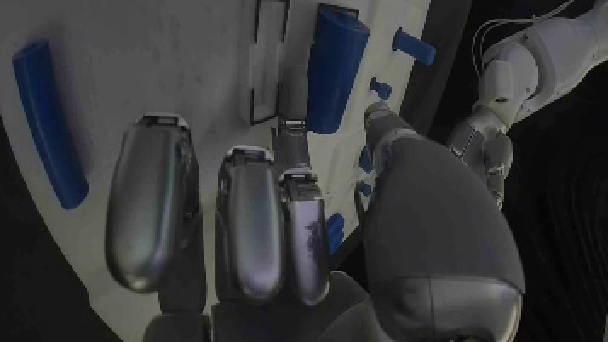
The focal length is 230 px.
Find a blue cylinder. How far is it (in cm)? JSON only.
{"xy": [341, 39], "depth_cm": 12.2}
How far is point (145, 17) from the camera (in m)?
0.07
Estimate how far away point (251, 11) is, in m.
0.11
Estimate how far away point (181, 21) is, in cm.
8.2
